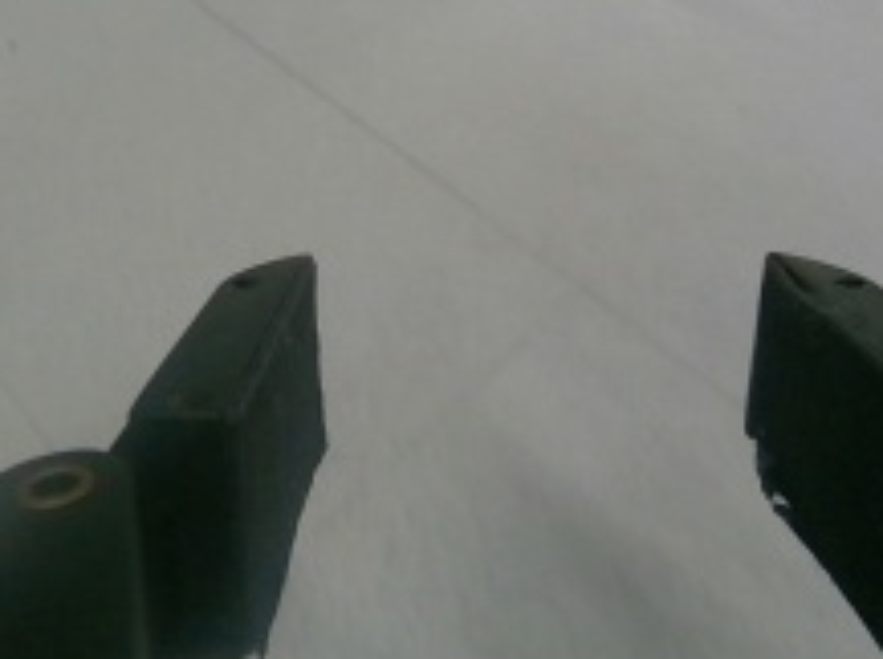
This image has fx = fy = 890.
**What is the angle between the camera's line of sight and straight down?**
about 31°

